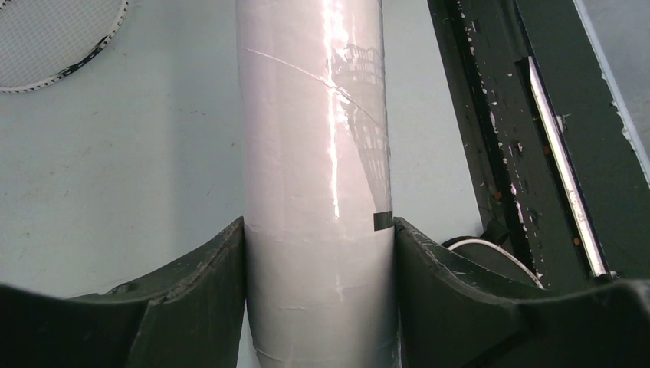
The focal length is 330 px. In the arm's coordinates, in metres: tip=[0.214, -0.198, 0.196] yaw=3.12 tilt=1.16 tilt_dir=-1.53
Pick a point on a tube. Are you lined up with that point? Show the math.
Tube: at (316, 152)
Going straight down, the gripper lands at: (323, 224)
Error right in the image ≈ 0.006 m, ignoring height (the point only appears left of the landing spot because of the viewpoint)
Error up in the image ≈ 0.016 m
Image right, in the arm's axes = (cos(yaw), sin(yaw)) = (cos(3.12), sin(3.12)) = (-1.000, 0.022)
Image up, in the arm's axes = (-sin(yaw), cos(yaw)) = (-0.022, -1.000)
Move = error right × image right + error up × image up = 0.006 × (-1.000, 0.022) + 0.016 × (-0.022, -1.000) = (-0.006, -0.016) m
New position = tip + move = (0.214, -0.198) + (-0.006, -0.016) = (0.208, -0.214) m
Length of the move = √((-0.006)² + (-0.016)²) = 0.017 m
Lined up (within 0.02 m)? 0.017 < 0.02, so yes
